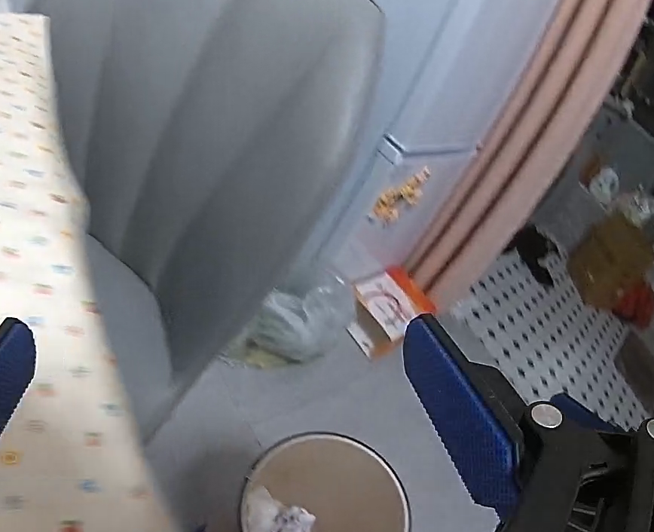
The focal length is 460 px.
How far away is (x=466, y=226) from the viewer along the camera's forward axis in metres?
1.360

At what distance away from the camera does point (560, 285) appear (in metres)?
2.321

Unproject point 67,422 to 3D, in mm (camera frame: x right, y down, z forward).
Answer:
(-108, 74, 173)

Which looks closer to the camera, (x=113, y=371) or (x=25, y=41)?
(x=113, y=371)

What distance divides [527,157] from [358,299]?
2.041ft

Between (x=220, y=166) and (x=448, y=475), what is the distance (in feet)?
3.511

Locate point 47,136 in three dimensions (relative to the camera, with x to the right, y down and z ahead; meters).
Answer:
(-0.209, -0.095, 0.294)

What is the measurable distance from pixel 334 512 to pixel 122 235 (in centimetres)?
55.1

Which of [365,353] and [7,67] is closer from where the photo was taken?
[7,67]

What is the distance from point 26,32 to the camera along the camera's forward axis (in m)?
0.370

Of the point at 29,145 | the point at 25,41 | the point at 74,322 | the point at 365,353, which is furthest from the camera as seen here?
the point at 365,353

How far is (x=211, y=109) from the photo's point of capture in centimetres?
50.0

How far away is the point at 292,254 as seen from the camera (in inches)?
17.89

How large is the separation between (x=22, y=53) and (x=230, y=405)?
868 mm

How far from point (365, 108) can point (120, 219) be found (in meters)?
0.379

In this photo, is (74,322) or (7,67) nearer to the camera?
(74,322)

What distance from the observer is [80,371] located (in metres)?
0.192

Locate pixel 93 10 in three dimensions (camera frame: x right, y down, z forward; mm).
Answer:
(-284, -320, 462)

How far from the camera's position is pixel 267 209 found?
45.2cm

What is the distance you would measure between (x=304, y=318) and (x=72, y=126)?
2.149 ft

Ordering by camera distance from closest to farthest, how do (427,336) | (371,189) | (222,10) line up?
(427,336)
(222,10)
(371,189)

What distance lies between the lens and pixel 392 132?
961 mm

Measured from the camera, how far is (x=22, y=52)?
0.352 meters
